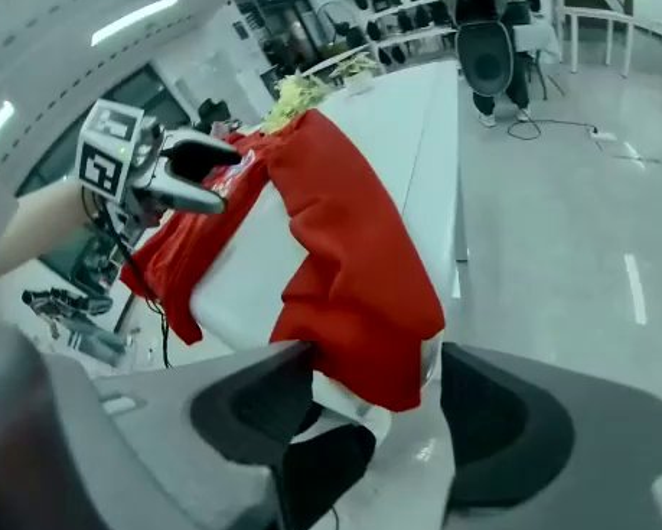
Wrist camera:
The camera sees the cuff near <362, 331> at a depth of 5.1 inches.
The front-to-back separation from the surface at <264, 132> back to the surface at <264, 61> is 127.7 inches.
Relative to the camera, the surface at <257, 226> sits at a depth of 10.9 inches.
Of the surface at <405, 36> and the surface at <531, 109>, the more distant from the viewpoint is the surface at <405, 36>.
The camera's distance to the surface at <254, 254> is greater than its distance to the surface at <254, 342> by 2.6 inches.
